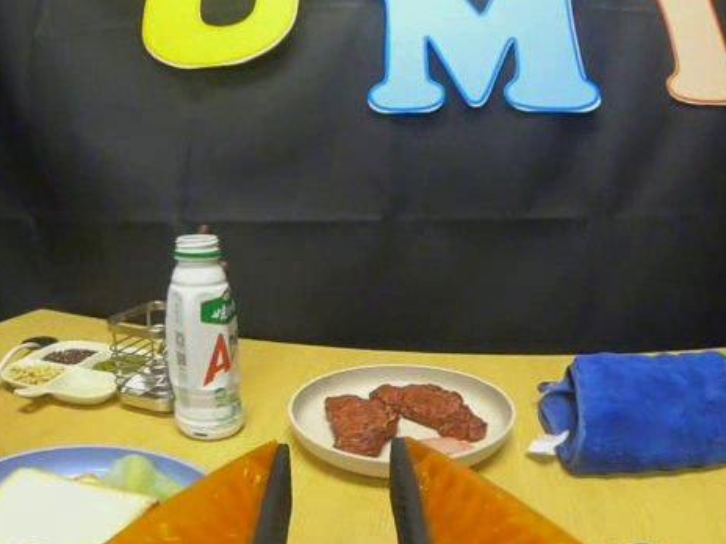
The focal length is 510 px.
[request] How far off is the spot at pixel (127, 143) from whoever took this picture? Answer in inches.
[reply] 28.5 inches
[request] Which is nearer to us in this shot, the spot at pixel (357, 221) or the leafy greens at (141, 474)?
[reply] The leafy greens at (141, 474)
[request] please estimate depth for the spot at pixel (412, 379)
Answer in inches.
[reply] 21.6 inches
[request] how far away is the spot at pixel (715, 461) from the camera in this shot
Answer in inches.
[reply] 12.7 inches
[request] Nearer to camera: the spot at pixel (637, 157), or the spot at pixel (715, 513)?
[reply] The spot at pixel (715, 513)
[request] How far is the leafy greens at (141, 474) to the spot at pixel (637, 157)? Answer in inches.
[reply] 29.5 inches
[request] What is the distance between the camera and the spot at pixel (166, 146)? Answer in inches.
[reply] 28.5 inches
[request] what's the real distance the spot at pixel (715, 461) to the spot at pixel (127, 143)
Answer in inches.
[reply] 35.5 inches
